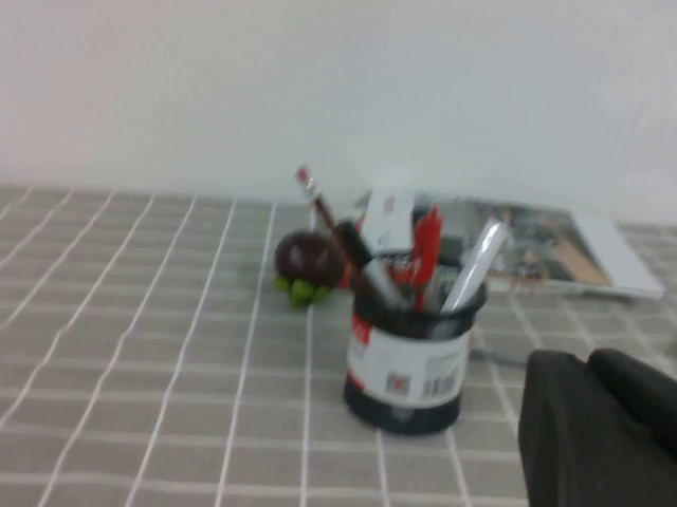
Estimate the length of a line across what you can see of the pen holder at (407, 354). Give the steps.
Actual size ≈ 7.8 cm
Edges: (349, 349), (467, 361)
Size in pixels = √((467 - 349)² + (361 - 349)²) = 119 px
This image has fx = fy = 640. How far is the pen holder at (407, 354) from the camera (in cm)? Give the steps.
Distance = focal length × actual size / size in pixels = 640 × 7.8 / 119 = 41.9 cm
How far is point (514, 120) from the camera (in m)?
0.754
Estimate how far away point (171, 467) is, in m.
0.392
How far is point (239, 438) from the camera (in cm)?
41.8
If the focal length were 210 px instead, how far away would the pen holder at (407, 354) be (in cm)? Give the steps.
Distance = focal length × actual size / size in pixels = 210 × 7.8 / 119 = 13.8 cm
